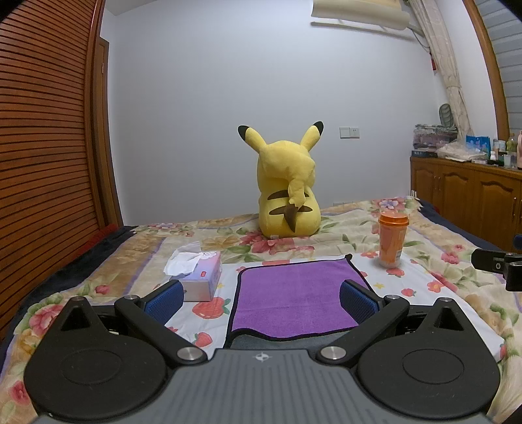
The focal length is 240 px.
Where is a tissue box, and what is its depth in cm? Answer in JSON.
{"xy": [200, 284], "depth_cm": 47.3}
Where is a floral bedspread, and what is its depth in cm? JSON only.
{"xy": [348, 228], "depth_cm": 88.6}
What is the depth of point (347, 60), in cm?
153.2
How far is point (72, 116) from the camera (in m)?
0.632
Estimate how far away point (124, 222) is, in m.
1.855
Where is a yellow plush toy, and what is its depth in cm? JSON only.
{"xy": [289, 208], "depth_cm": 80.1}
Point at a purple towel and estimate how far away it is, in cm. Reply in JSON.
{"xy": [289, 301], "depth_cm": 46.1}
